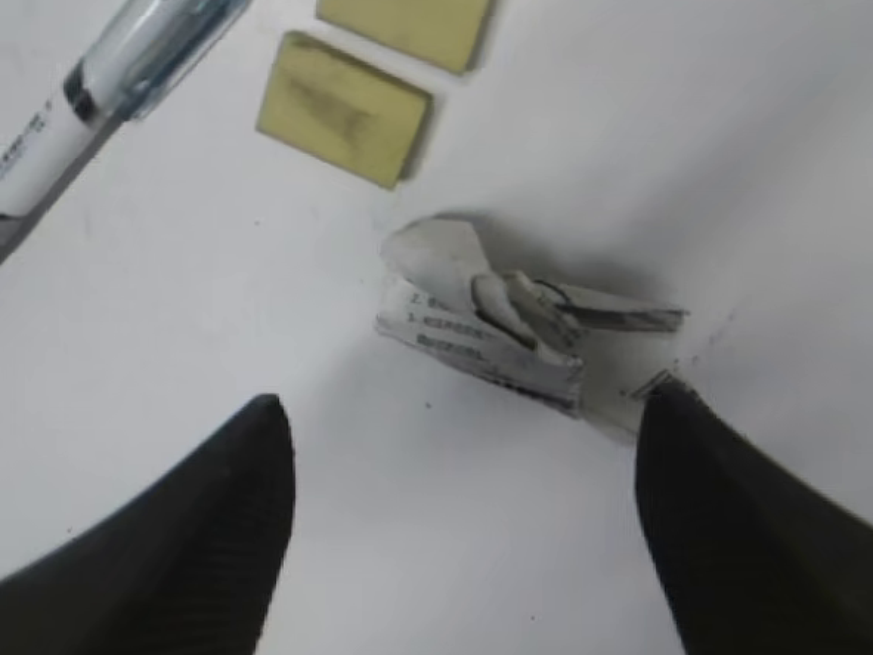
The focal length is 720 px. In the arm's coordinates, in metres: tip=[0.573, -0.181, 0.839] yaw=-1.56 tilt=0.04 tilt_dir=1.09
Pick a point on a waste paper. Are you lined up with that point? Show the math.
Waste paper: pixel (508, 317)
Going straight down, the gripper lands at: (472, 336)
Gap right in the picture ≈ 0.007 m
Gap up in the picture ≈ 0.012 m
Picture right, in the arm's axes = (cos(yaw), sin(yaw)) = (cos(-1.56), sin(-1.56)) = (0.011, -1.000)
Picture up, in the arm's axes = (-sin(yaw), cos(yaw)) = (1.000, 0.011)
Move = gap right × picture right + gap up × picture up = 0.007 × (0.011, -1.000) + 0.012 × (1.000, 0.011) = (0.012, -0.007) m
New position = tip + move = (0.573, -0.181) + (0.012, -0.007) = (0.585, -0.188) m
Distance to move = √(0.012² + (-0.007)²) = 0.014 m
Lined up (within 0.02 m)? 0.014 < 0.02, so yes
